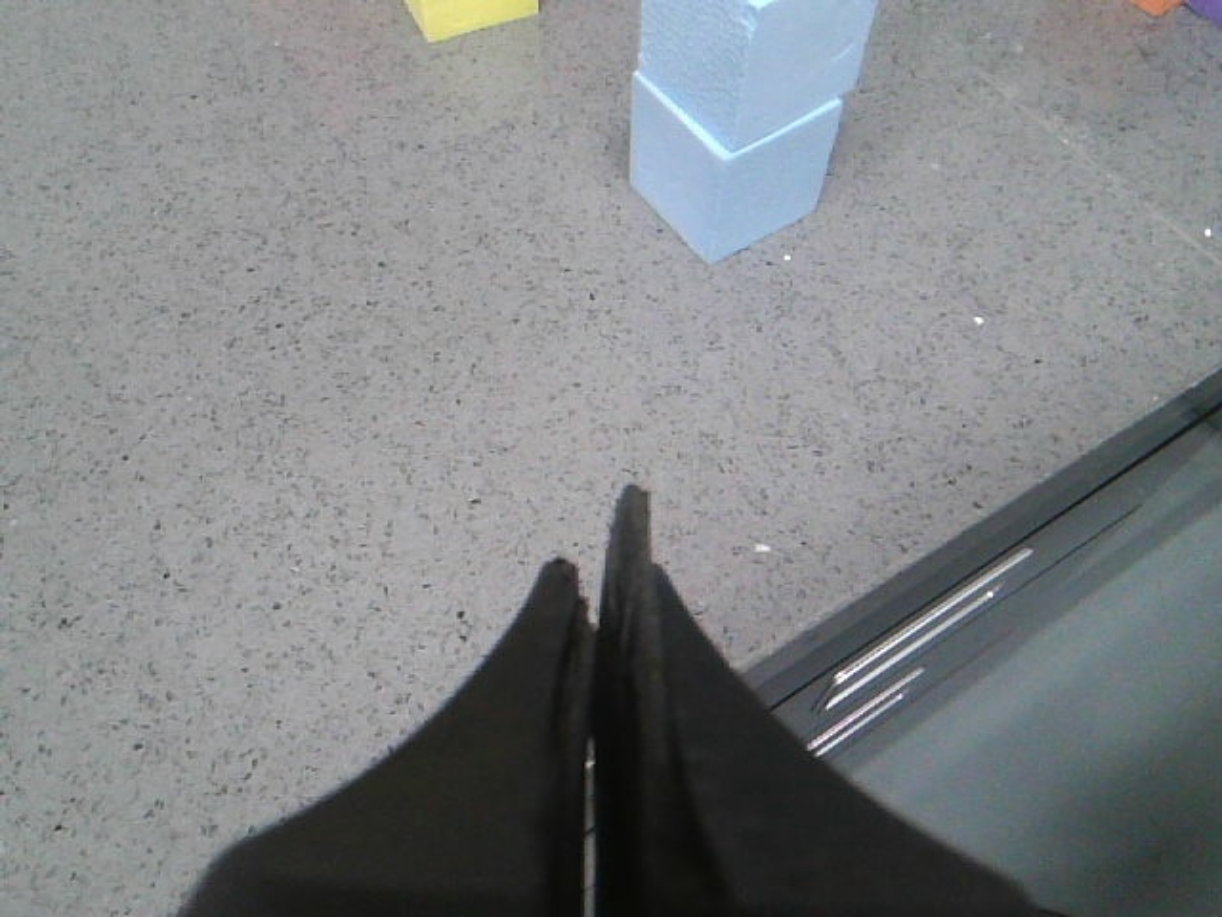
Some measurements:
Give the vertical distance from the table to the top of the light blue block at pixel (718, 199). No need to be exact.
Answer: around 6 cm
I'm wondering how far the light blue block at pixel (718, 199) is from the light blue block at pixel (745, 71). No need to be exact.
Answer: around 6 cm
